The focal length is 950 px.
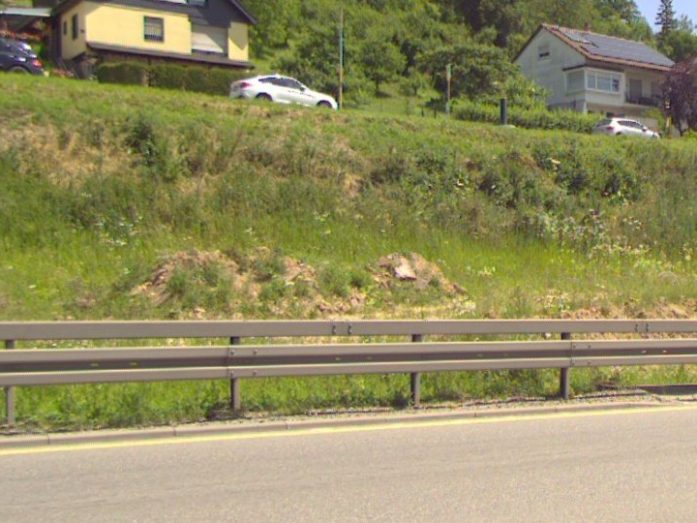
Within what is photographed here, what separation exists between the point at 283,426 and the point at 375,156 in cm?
2456

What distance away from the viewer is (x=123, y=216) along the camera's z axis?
1039 inches

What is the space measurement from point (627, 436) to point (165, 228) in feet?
65.9

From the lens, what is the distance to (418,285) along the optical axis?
2015 centimetres

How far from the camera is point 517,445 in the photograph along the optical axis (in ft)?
26.0

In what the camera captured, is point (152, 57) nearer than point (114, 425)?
No

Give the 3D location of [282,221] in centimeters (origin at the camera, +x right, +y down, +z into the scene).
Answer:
(-180, -108, 2764)

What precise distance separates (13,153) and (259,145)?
7.27m

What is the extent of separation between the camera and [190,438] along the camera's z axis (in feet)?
26.8

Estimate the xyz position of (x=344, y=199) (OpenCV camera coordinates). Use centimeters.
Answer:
(-6, -179, 2936)

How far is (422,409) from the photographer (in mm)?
9550

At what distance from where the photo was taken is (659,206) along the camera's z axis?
34056 millimetres

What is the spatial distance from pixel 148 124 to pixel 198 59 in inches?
1063

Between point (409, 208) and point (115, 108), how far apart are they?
1008 centimetres

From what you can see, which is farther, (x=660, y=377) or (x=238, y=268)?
(x=238, y=268)

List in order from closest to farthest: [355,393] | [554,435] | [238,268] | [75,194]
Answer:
1. [554,435]
2. [355,393]
3. [238,268]
4. [75,194]

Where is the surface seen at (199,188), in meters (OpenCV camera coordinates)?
(-4.07, -1.96, 27.91)

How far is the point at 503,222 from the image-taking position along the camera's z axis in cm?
3124

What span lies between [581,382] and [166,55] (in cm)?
4660

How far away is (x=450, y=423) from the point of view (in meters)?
9.08

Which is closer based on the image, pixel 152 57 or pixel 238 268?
pixel 238 268

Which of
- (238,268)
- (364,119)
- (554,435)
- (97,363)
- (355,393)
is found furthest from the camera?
(364,119)

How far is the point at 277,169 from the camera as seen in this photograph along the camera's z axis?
3173cm
